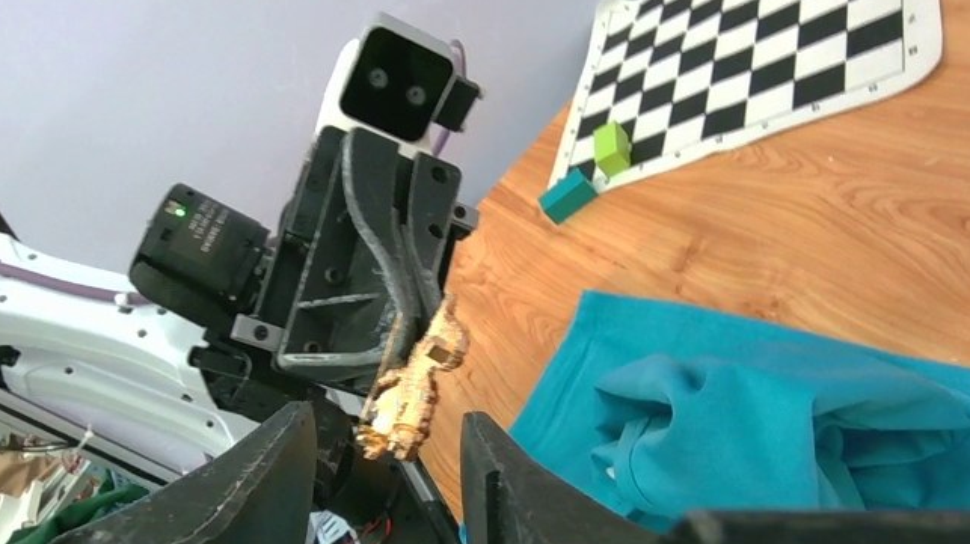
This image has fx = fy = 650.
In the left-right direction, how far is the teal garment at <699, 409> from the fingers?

For the teal garment at <699, 409>: 5.3 in right.

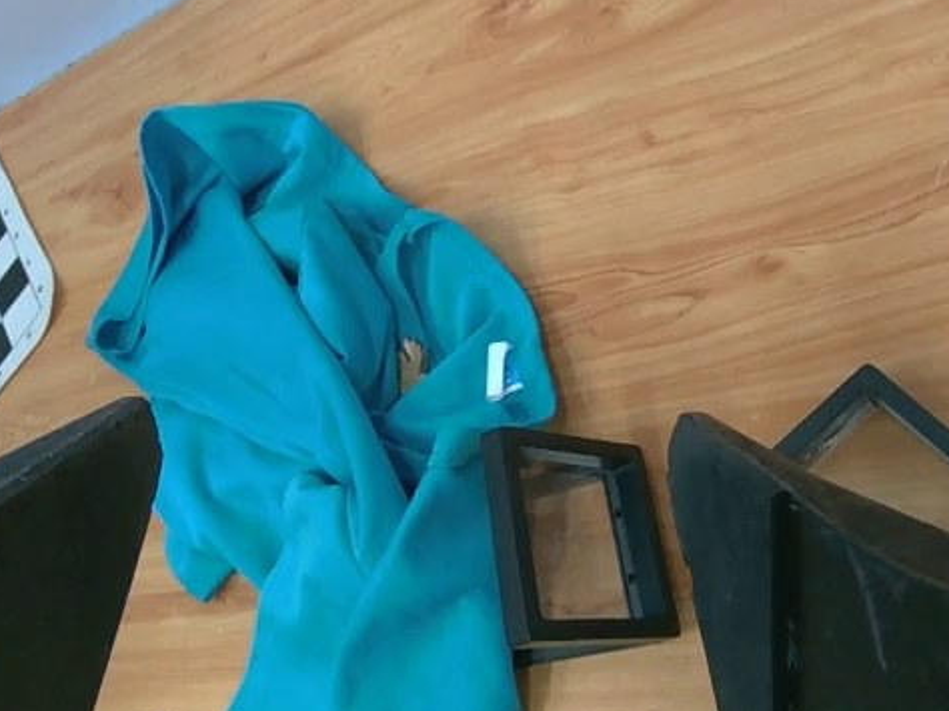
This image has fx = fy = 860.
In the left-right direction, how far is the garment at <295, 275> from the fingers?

For the garment at <295, 275>: 2.6 in left.

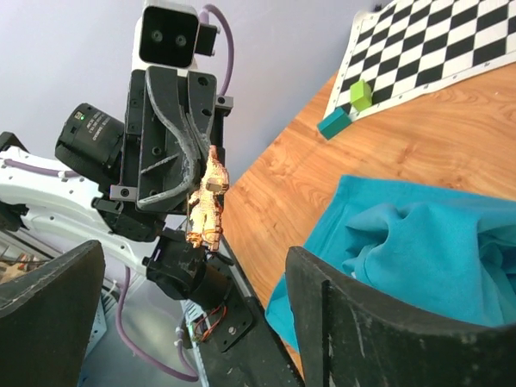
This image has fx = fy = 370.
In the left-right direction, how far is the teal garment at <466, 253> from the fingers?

For the teal garment at <466, 253>: 6.9 in right.

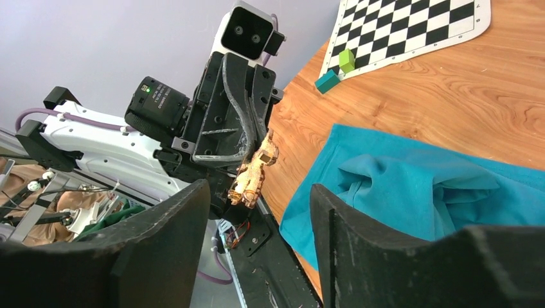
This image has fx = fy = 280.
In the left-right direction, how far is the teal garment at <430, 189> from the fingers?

For the teal garment at <430, 189>: 6.1 in right.

